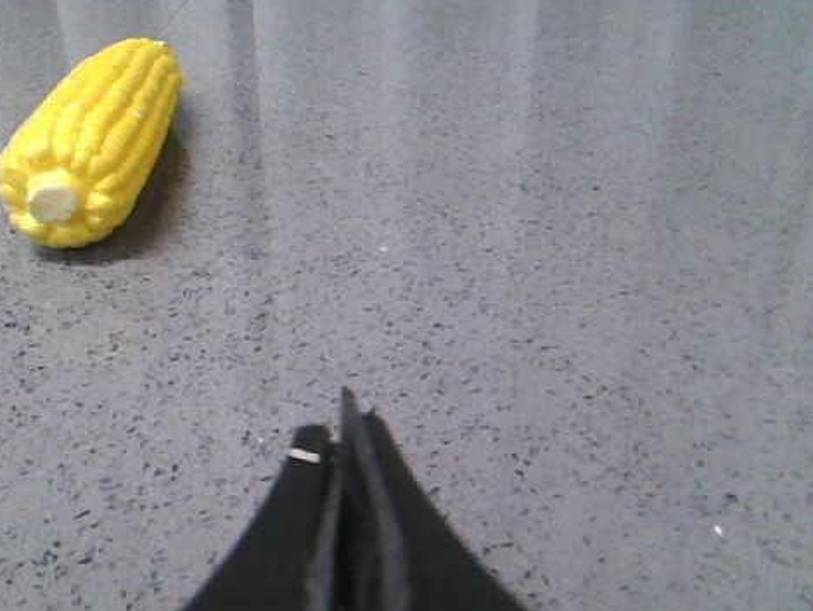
Question: What's the approach-axis offset to the corn from the fingertips, in cm? Use a full sentence.
Answer: Along the gripper's pointing direction, the corn lies ahead of the fingertips by 18.3 centimetres.

Question: Relative to my fingertips, how far to the side is the corn, in cm? Use a full sentence.
Answer: Lining my fingers up with the corn takes a sideways move of 9.0 centimetres to the left.

